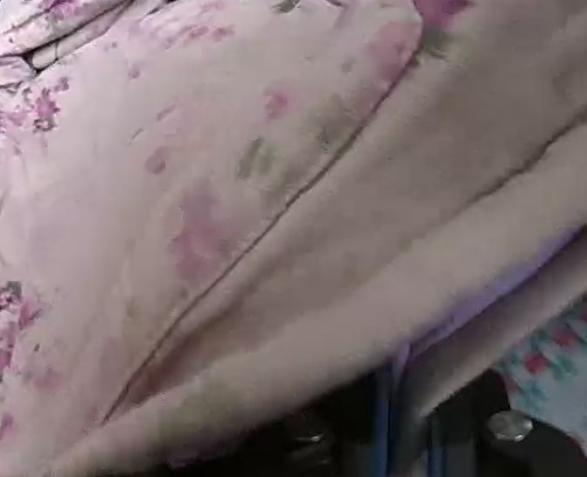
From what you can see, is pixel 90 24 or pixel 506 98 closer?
pixel 506 98

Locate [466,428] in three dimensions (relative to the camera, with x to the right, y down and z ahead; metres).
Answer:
(0.029, 0.034, 0.086)

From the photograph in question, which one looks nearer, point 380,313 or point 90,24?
point 380,313

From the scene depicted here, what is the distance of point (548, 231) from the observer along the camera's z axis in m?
0.092

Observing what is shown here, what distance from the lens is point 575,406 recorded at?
4.89 inches

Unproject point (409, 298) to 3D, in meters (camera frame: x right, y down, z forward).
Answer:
(0.020, 0.011, 0.093)

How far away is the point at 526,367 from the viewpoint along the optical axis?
138 mm

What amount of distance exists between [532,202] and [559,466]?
0.050 meters

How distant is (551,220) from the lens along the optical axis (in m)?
0.092

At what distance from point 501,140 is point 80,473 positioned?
0.102m

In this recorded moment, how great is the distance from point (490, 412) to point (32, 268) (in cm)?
17.7

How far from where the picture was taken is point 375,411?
89mm

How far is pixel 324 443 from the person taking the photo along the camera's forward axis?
0.085 meters

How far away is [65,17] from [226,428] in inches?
14.05

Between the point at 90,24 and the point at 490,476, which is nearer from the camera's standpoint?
the point at 490,476

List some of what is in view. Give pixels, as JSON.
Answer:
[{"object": "large pink floral quilt", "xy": [296, 93]}]

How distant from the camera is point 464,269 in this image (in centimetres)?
9.3

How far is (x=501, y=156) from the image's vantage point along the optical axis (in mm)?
103
